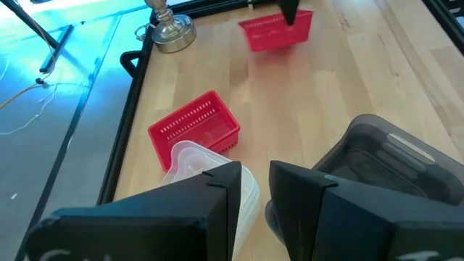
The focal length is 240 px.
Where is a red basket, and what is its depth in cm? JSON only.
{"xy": [270, 33], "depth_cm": 51.7}
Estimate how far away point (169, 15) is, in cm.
65.8
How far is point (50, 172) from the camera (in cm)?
173.4
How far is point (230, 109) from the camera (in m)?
0.53
